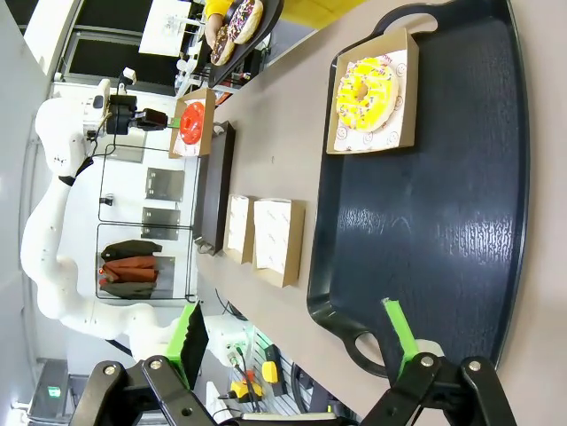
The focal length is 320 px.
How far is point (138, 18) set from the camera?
352.4cm

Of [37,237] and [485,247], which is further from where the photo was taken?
[37,237]

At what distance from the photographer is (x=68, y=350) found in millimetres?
3281

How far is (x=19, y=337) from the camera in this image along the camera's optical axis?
8.642 ft

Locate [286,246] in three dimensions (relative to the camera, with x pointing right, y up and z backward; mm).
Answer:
(3, -44, -570)

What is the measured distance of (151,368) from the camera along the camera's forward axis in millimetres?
87

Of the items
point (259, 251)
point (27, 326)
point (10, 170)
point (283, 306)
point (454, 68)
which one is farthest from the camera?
point (27, 326)

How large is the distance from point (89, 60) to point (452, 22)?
4580 mm

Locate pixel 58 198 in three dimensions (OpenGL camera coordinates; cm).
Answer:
(-51.5, 5.3, -60.2)

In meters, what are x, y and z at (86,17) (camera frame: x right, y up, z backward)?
(-2.714, 2.789, -3.150)

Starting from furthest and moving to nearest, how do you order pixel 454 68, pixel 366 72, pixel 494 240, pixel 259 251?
pixel 259 251 > pixel 366 72 > pixel 454 68 > pixel 494 240

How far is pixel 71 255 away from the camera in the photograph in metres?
3.453

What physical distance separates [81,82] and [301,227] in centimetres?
428.2

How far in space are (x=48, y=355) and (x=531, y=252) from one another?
4719mm

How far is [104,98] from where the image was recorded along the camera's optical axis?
54.4cm

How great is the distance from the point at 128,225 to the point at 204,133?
373.8cm

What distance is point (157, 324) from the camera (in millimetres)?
922

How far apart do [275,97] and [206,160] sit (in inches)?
20.14

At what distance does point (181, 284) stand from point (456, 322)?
4.347 m

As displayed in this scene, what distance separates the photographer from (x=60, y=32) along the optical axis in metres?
2.751

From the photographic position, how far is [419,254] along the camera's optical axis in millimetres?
316

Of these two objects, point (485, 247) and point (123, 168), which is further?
point (123, 168)

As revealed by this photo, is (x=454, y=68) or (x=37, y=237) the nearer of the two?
(x=454, y=68)
